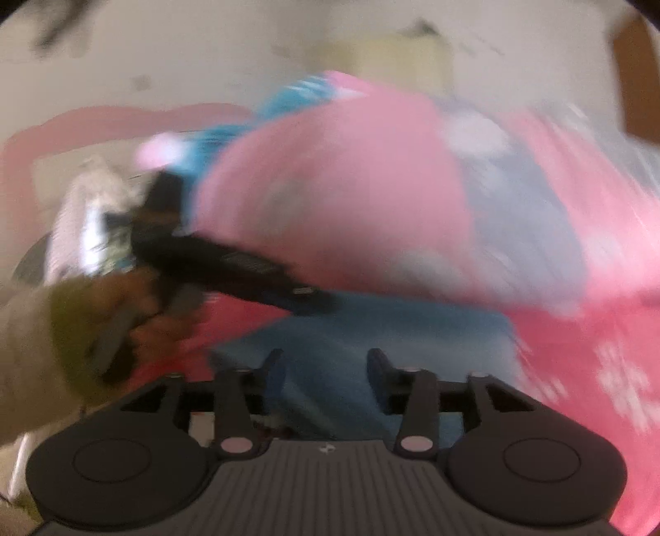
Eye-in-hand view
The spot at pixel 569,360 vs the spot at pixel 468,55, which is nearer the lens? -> spot at pixel 569,360
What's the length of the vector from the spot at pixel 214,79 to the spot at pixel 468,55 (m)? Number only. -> 1.690
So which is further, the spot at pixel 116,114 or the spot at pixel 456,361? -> spot at pixel 116,114
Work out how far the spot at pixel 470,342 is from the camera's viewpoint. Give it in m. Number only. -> 0.259
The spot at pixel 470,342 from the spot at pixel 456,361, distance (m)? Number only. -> 0.031
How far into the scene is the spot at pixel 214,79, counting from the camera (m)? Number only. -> 1.292
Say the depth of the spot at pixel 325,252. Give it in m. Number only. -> 0.398
